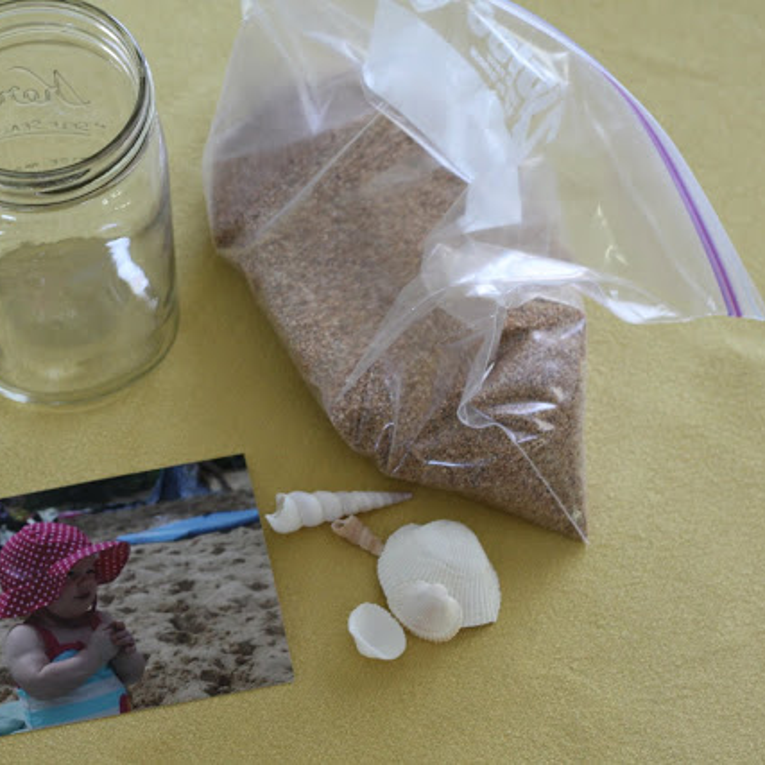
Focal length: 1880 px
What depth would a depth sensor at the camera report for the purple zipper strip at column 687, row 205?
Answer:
28.6 inches.
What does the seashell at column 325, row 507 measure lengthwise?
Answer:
2.4 inches.
